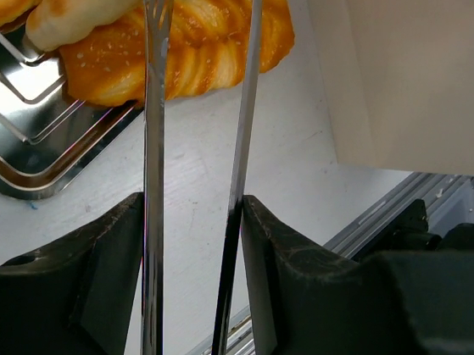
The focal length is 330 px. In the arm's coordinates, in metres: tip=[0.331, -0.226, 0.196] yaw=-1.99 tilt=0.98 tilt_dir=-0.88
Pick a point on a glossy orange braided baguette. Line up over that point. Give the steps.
Glossy orange braided baguette: pixel (104, 63)
Where the gripper would land: (91, 174)
Error right in the picture ≈ 0.000 m
Error up in the picture ≈ 0.090 m
Picture right, in the arm's axes = (cos(yaw), sin(yaw)) = (cos(-1.99), sin(-1.99)) = (-0.407, -0.913)
Picture up, in the arm's axes = (-sin(yaw), cos(yaw)) = (0.913, -0.407)
Move = error right × picture right + error up × picture up = 0.000 × (-0.407, -0.913) + 0.090 × (0.913, -0.407) = (0.082, -0.037) m
Goal = tip + move = (0.331, -0.226) + (0.082, -0.037) = (0.413, -0.263) m
Distance to move = √(0.082² + (-0.037)²) = 0.090 m
Lined up to begin with (within 0.02 m)? 0.090 ≥ 0.02, so no
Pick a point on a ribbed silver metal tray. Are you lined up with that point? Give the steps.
Ribbed silver metal tray: pixel (12, 126)
Where the gripper would land: (91, 174)
Error right in the picture ≈ -0.062 m
Error up in the picture ≈ 0.041 m
Picture right, in the arm's axes = (cos(yaw), sin(yaw)) = (cos(-1.99), sin(-1.99)) = (-0.407, -0.913)
Picture up, in the arm's axes = (-sin(yaw), cos(yaw)) = (0.913, -0.407)
Move = error right × picture right + error up × picture up = -0.062 × (-0.407, -0.913) + 0.041 × (0.913, -0.407) = (0.063, 0.040) m
Goal = tip + move = (0.331, -0.226) + (0.063, 0.040) = (0.394, -0.186) m
Distance to move = √(0.063² + 0.040²) = 0.075 m
Lined up (within 0.02 m)? 0.075 ≥ 0.02, so no
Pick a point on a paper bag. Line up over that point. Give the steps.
Paper bag: pixel (396, 20)
Where the gripper would land: (91, 174)
Error right in the picture ≈ 0.257 m
Error up in the picture ≈ 0.147 m
Picture right, in the arm's axes = (cos(yaw), sin(yaw)) = (cos(-1.99), sin(-1.99)) = (-0.407, -0.913)
Picture up, in the arm's axes = (-sin(yaw), cos(yaw)) = (0.913, -0.407)
Move = error right × picture right + error up × picture up = 0.257 × (-0.407, -0.913) + 0.147 × (0.913, -0.407) = (0.030, -0.294) m
Goal = tip + move = (0.331, -0.226) + (0.030, -0.294) = (0.361, -0.520) m
Distance to move = √(0.030² + (-0.294)²) = 0.296 m
Lined up to begin with (within 0.02 m)? 0.296 ≥ 0.02, so no
